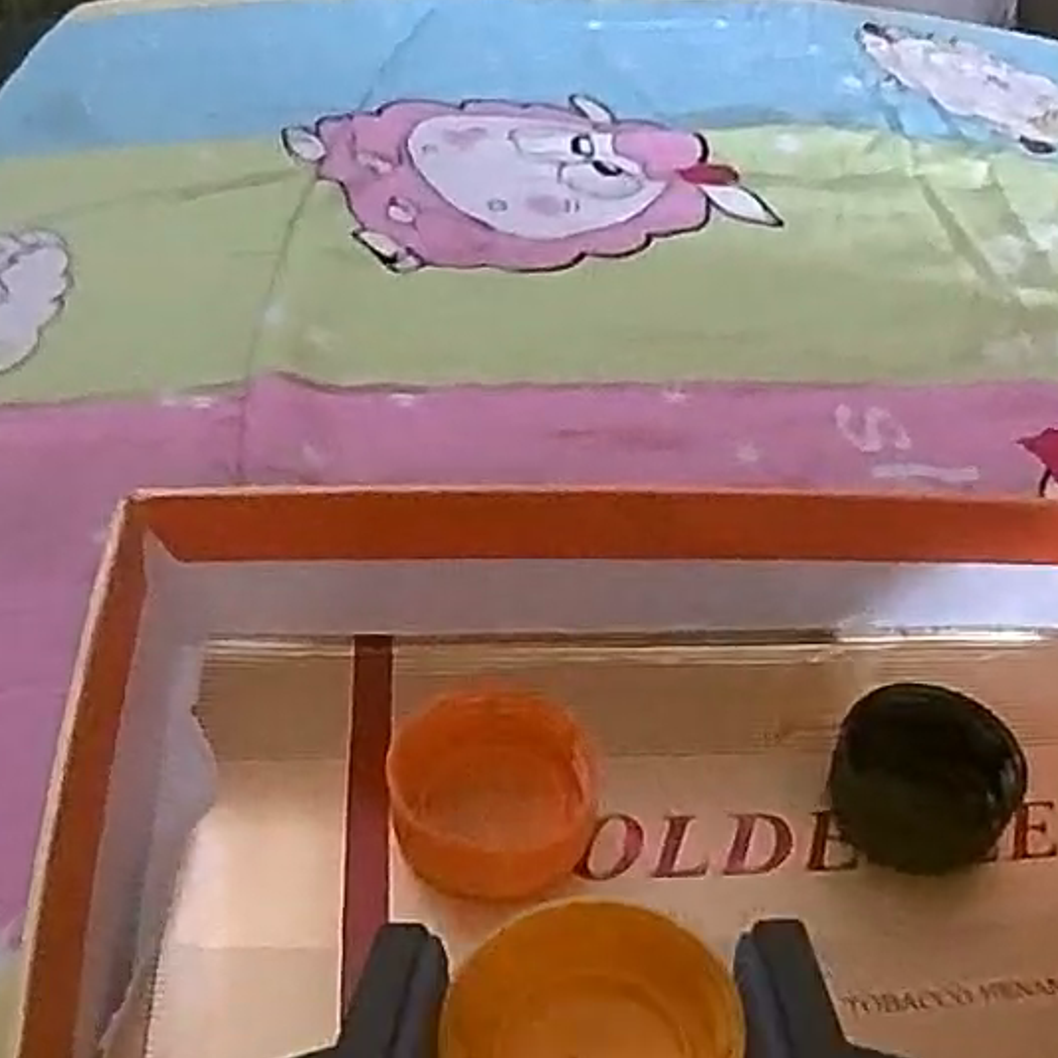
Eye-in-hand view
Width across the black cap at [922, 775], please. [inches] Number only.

1.2

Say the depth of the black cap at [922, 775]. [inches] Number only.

7.1

